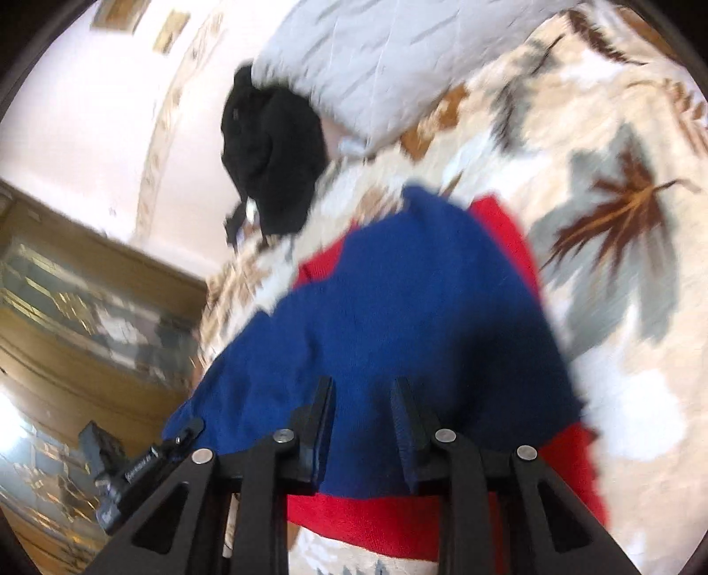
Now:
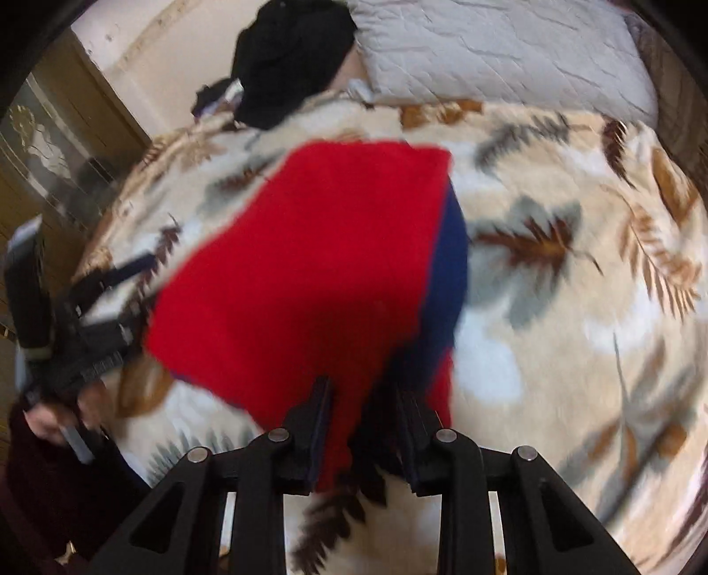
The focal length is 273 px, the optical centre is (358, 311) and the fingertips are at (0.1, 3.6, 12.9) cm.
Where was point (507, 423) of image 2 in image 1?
[675, 470]
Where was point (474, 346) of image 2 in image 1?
[615, 393]
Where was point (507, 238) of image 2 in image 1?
[592, 219]
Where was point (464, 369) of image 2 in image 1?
[612, 428]
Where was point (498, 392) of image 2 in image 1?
[660, 439]
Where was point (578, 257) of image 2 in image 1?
[669, 189]
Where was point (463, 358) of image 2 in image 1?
[607, 415]
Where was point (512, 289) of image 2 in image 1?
[632, 287]
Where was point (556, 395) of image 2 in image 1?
out of view
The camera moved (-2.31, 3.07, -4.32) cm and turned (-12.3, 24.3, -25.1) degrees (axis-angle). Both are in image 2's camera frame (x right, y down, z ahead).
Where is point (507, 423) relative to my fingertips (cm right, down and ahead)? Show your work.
Match in image 1: (675, 470)
Lens distortion: too large to triangulate
Depth ≈ 13.8 cm
Right of the camera ≈ 9.1 cm
Down from the camera ≈ 6.8 cm
From the fingertips = (right, down, depth) - fingertips = (9.1, 6.8, 13.8) - (0.1, 3.6, 12.9) = (9.0, 3.2, 0.9) cm
If I closed now, would that point be between the fingertips? no
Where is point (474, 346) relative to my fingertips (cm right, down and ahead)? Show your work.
Match in image 1: (615, 393)
Lens distortion: too large to triangulate
Depth ≈ 16.6 cm
Right of the camera ≈ 7.5 cm
Down from the camera ≈ 2.3 cm
From the fingertips = (right, down, depth) - fingertips = (7.5, 2.3, 16.6) - (0.1, 3.6, 12.9) = (7.4, -1.3, 3.7) cm
If I closed now, would that point be between the fingertips? no
